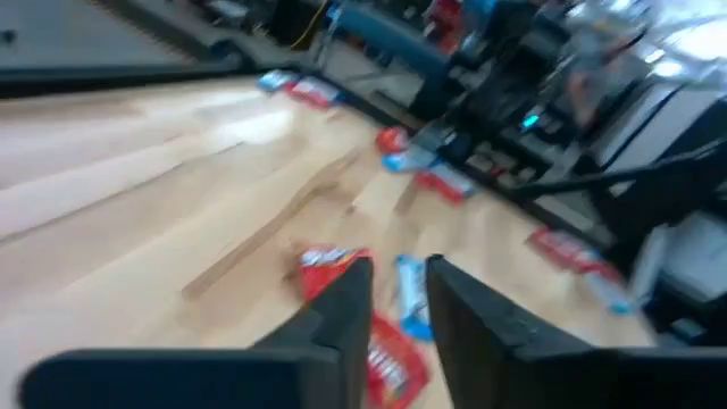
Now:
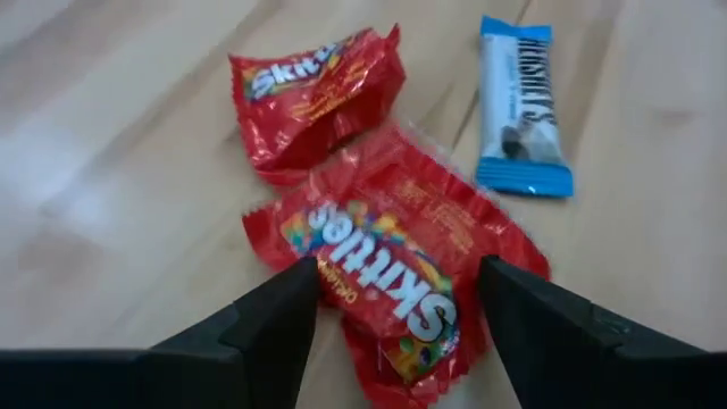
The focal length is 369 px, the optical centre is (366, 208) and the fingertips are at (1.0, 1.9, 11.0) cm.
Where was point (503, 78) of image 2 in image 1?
[409, 285]
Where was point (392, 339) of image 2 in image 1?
[383, 383]
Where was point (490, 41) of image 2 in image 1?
[401, 266]
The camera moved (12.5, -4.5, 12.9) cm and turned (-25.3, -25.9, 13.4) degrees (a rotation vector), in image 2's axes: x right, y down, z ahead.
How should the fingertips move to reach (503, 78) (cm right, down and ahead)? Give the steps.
Match in image 1: (409, 285)
Lens distortion: small
With the camera's turn undone = (409, 285) rotated by (25.3, 25.9, -13.4) degrees = (605, 79)
Shift in x = 605 − 503 = 102 px
Pixels from centre = 605 − 366 = 239 px
Depth = (focal length × move right − pixels from centre × move ahead) / shift = (369 × 12.5 − 239 × 12.9) / 102 = (4612.5 − 3083.1) / 102 = 1529.4 / 102 = 15.0 cm
Right of the camera = (x − centre x) × depth / focal length = (503 − 366) × 15.0 / 369 = 5.6 cm
Down from the camera = (y − centre y) × depth / focal length = (78 − 208) × 15.0 / 369 = -5.3 cm
From the fingertips = (right, down, depth) − fingertips = (5.6, -5.3, 15.0) − (1.0, 1.9, 11.0) = (4.6, -7.2, 4.0) cm
Between the fingers? no
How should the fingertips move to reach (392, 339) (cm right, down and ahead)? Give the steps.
Match in image 1: (383, 383)
Lens distortion: small
With the camera's turn undone = (383, 383) rotated by (25.3, 25.9, -13.4) degrees = (581, 189)
Shift in x = 581 − 392 = 189 px
Pixels from centre = 581 − 366 = 215 px
Depth = (focal length × move right − pixels from centre × move ahead) / shift = (369 × 12.5 − 215 × 12.9) / 189 = (4612.5 − 2773.5) / 189 = 1839 / 189 = 9.7 cm
Right of the camera = (x − centre x) × depth / focal length = (392 − 366) × 9.7 / 369 = 0.7 cm
Down from the camera = (y − centre y) × depth / focal length = (339 − 208) × 9.7 / 369 = 3.4 cm
From the fingertips = (right, down, depth) − fingertips = (0.7, 3.4, 9.7) − (1.0, 1.9, 11.0) = (-0.3, 1.5, -1.3) cm
Between the fingers? maybe
